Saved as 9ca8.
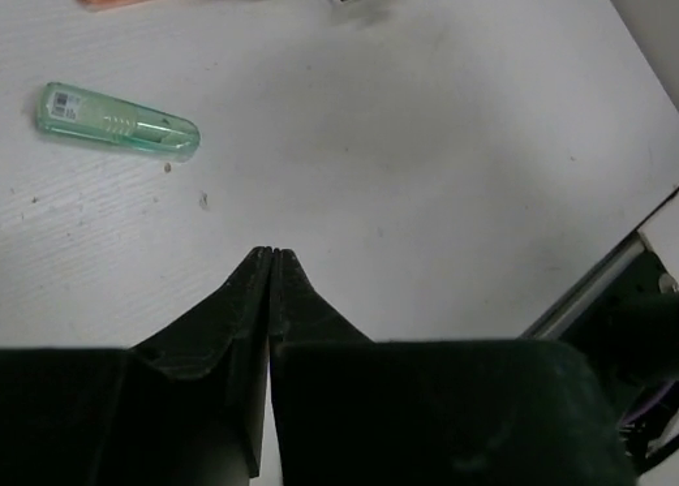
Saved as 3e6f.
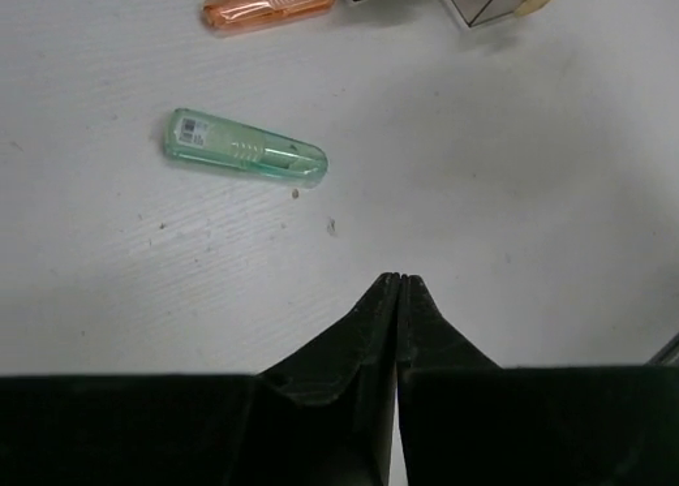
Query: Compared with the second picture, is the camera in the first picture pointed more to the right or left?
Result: right
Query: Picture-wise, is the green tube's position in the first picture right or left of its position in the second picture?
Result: left
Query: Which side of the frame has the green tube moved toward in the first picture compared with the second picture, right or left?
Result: left
